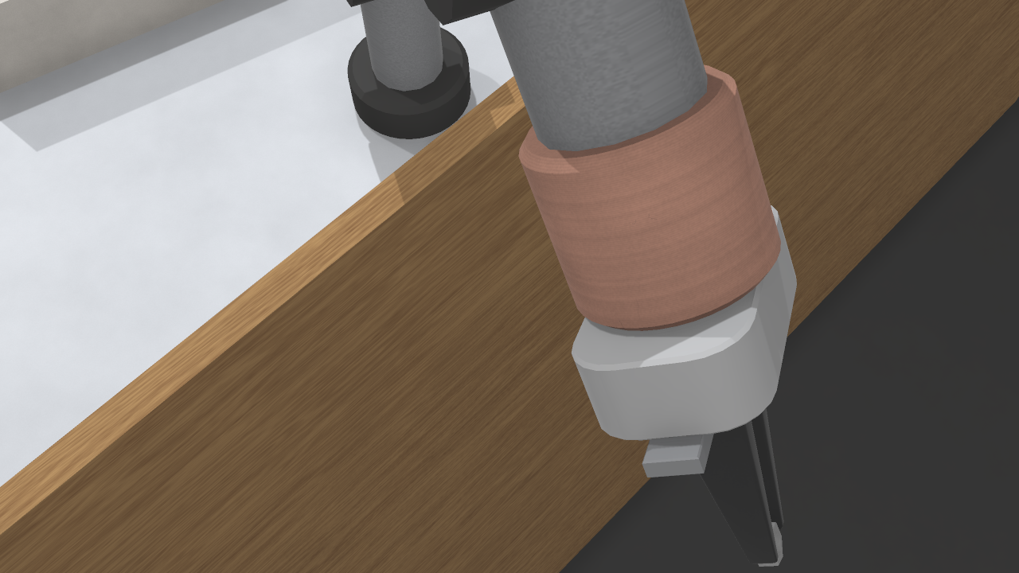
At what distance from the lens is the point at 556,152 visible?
0.311 meters

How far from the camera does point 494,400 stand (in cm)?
93.6

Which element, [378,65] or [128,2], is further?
[128,2]

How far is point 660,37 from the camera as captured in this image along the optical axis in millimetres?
293

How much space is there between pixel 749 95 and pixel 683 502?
867 mm

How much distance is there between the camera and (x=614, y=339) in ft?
1.073

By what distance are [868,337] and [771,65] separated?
37.95 inches

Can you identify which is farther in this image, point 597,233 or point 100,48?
point 100,48

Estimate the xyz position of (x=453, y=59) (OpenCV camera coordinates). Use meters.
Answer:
(-0.039, -0.159, 0.802)

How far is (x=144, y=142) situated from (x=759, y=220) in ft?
1.970

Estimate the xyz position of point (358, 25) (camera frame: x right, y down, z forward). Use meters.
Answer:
(-0.114, -0.196, 0.866)

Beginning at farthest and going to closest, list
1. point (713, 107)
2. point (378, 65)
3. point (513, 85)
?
point (378, 65) → point (513, 85) → point (713, 107)

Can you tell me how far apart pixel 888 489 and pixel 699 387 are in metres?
1.466

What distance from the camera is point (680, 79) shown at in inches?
11.79

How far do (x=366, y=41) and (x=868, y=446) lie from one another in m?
1.161

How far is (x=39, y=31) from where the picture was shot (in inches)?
32.10

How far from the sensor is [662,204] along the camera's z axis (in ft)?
0.988

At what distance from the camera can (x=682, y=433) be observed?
1.050 ft

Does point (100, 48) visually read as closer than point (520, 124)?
No

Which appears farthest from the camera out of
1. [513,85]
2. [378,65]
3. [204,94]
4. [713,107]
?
[204,94]

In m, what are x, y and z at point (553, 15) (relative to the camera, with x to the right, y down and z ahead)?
(0.011, -0.068, 0.287)

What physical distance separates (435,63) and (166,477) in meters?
0.332

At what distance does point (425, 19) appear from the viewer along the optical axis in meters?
0.739
